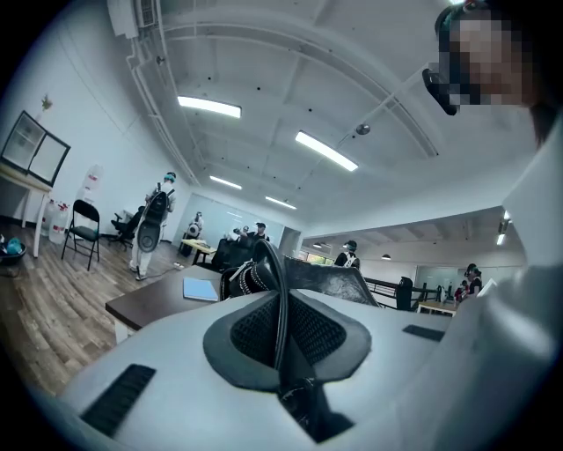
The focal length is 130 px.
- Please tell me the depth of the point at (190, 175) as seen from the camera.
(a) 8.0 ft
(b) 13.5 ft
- (b) 13.5 ft
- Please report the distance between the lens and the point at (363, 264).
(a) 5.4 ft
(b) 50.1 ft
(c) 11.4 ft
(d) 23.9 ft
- (d) 23.9 ft
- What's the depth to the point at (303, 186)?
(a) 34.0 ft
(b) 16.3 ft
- (b) 16.3 ft
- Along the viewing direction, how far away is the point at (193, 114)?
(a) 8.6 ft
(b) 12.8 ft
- (a) 8.6 ft
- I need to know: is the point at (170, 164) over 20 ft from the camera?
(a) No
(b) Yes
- (a) No
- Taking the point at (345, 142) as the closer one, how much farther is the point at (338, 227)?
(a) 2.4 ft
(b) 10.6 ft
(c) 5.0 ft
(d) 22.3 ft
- (c) 5.0 ft
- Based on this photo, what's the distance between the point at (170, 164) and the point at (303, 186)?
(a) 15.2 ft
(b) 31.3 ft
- (a) 15.2 ft
